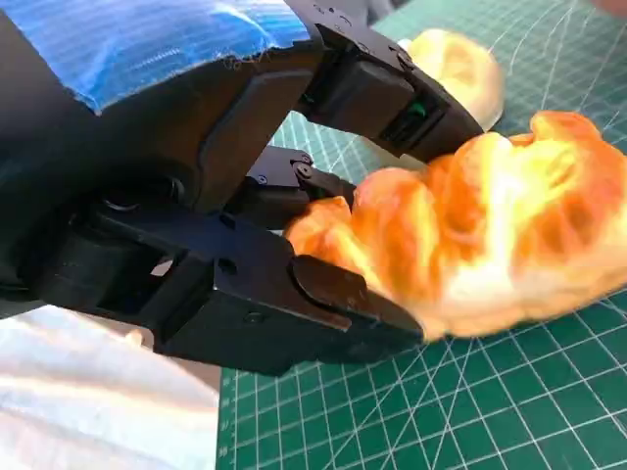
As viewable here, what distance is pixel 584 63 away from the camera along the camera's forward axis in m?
0.172

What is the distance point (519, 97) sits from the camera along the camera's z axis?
0.180m

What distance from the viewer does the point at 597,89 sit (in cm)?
15.8

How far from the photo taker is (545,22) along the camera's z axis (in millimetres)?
210

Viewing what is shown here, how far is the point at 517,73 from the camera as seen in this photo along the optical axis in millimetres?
192

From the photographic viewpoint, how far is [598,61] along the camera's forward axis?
0.553ft

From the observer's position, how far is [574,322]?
11.0cm
